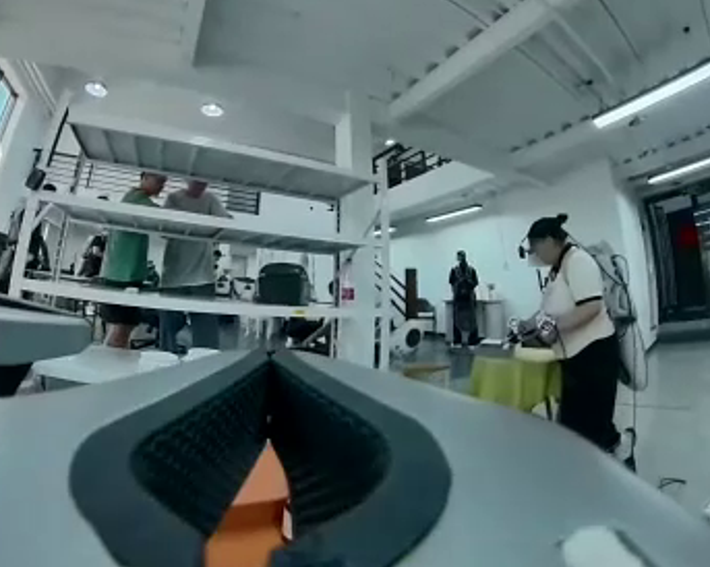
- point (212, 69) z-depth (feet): 6
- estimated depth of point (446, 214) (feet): 18
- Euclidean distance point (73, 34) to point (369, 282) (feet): 10
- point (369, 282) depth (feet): 8
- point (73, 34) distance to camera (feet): 4
